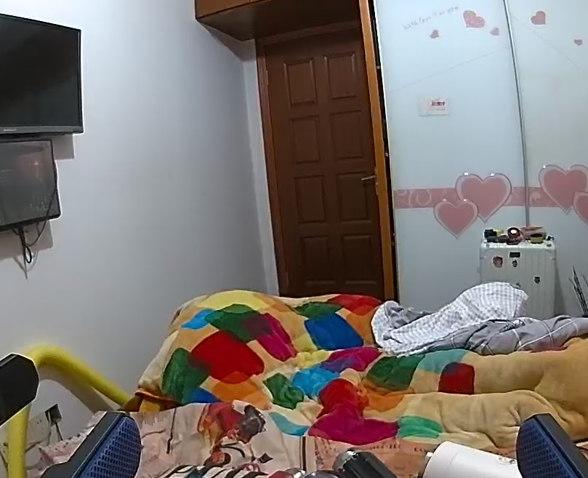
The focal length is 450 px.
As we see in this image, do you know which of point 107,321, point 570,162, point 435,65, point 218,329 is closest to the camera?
point 218,329

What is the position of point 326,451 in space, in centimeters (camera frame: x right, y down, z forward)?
(5.5, 37.5, 73.5)

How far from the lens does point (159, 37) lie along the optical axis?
2206 mm

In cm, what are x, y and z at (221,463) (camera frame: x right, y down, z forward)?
(-13.5, 39.3, 71.9)

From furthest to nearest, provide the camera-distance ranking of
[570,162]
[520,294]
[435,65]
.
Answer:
[435,65] > [570,162] > [520,294]

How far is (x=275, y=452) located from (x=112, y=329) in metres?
1.314

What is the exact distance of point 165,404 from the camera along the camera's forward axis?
1.053 metres

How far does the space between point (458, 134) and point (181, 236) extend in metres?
1.550

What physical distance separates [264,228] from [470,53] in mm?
1901

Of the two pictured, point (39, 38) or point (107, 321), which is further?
point (107, 321)

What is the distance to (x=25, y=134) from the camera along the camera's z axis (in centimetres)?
137.3

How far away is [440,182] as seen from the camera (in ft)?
7.362

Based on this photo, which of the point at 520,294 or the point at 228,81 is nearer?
the point at 520,294

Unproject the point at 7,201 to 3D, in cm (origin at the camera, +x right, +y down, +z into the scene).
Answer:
(-94.8, -15.2, 127.2)

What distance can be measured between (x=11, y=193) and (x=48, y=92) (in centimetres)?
42.0

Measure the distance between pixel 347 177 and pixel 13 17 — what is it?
229.5cm

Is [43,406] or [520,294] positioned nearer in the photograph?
[520,294]

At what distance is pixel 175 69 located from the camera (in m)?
2.361

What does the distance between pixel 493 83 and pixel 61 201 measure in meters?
2.069

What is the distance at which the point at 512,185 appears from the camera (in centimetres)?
209.9

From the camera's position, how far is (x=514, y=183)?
2094mm

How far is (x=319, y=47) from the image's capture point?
9.748ft

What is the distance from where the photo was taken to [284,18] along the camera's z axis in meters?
2.730
